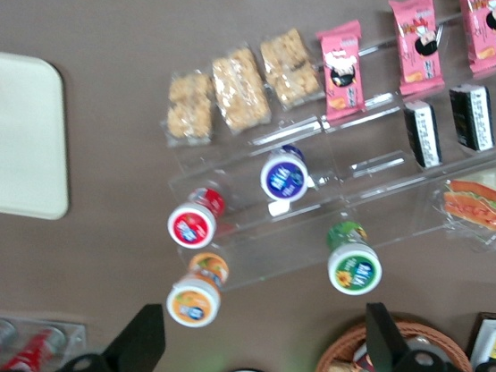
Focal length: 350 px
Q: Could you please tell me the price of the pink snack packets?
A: I'm sorry, but the photo doesn't show what the pink packets cost.
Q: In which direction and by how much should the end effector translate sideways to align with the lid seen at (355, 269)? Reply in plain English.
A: 8 centimeters to the right or so.
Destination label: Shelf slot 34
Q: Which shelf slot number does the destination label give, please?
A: Slot 34
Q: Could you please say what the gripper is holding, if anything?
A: The gripper doesn't appear to be holding anything, as its black fingers are wide apart.
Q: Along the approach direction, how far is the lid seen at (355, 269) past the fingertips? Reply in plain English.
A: That'd be 20 centimeters.
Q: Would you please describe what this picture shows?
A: A gripper's camera looks down on a grayish-brown surface with clear plastic racks, several small white-lidded bottles, pink packets, clear-wrapped snacks, small black and white packs, a wrapped sandwich-like item, part of a woven basket and a pale flat board.
